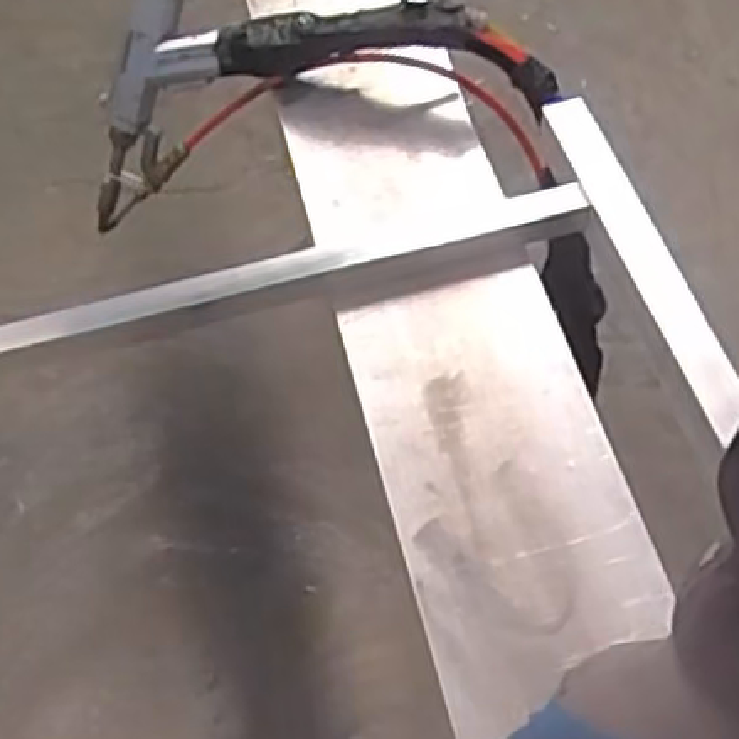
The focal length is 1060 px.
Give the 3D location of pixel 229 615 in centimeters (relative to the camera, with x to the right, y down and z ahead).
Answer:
(-19.5, 34.3, 144.8)

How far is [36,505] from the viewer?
61.01 inches

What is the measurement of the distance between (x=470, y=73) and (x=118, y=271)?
104.2 centimetres

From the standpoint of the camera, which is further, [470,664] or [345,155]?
[345,155]

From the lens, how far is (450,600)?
2.110 feet

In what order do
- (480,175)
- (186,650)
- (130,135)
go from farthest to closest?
(186,650)
(130,135)
(480,175)

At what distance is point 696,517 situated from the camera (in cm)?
160.0

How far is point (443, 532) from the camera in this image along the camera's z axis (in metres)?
0.668

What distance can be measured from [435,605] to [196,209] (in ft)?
4.470

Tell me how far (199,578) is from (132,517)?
5.82 inches

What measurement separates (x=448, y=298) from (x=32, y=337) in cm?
30.6

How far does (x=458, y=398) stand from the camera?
0.731 metres

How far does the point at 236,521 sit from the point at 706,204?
995 millimetres

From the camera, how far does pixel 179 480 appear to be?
5.198 feet

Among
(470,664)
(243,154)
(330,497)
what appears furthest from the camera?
(243,154)

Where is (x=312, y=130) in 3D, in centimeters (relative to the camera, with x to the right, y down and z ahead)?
(-4.9, -20.0, 90.4)

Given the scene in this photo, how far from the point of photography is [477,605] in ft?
2.102

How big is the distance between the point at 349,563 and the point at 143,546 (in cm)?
30.6

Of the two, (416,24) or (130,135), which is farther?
(130,135)

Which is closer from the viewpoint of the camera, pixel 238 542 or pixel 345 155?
pixel 345 155

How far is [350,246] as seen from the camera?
796mm

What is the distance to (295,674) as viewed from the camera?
4.551ft

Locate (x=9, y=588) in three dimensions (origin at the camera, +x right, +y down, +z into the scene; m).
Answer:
(-0.512, 0.310, 1.457)
